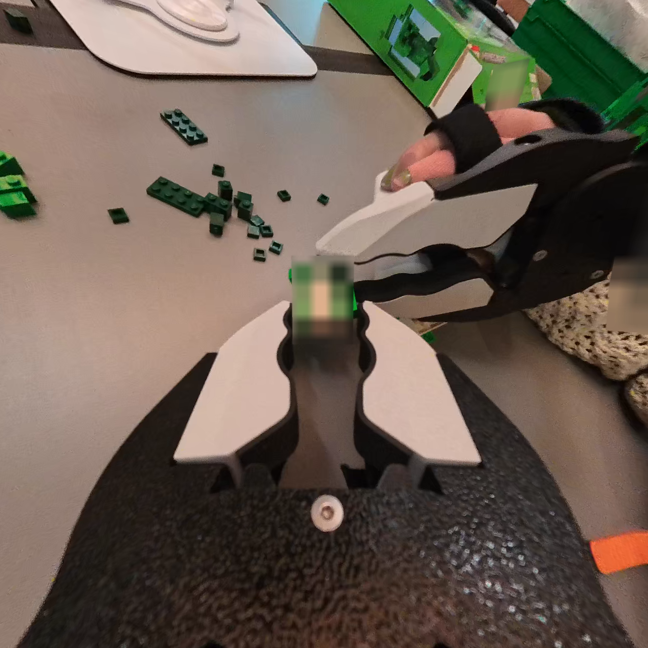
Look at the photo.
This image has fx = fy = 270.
The 3D distance between the point at x=386, y=319 and the point at x=219, y=293 comes to 10.0 centimetres.
From where the picture was taken, the point at x=386, y=319 is about 11.3 centimetres away.
The camera sees the point at x=486, y=202 at a depth of 11.1 centimetres.
Looking at the point at x=140, y=455 and the point at x=197, y=161, what sits nearer the lens is the point at x=140, y=455.
From the viewpoint of this photo, the point at x=626, y=116 is 26.8 centimetres away.
From where the picture was taken, the point at x=219, y=293 is about 15.8 centimetres away.
From where the picture was taken, the point at x=253, y=81 is about 26.5 centimetres away.
